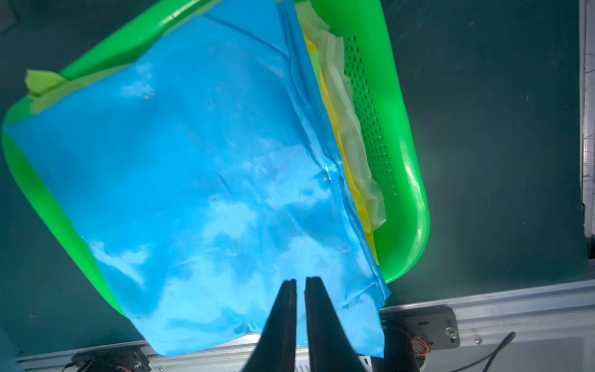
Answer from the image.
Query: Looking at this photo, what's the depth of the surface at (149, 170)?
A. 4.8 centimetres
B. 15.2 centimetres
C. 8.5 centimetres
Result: B
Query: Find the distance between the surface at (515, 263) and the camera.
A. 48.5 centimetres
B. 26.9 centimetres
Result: B
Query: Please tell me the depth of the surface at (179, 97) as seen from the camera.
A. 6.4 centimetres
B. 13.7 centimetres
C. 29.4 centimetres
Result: B
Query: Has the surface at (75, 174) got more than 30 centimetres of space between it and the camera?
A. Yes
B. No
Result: B
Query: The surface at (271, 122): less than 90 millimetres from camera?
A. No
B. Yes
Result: A
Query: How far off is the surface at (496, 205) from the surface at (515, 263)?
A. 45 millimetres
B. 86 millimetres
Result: B
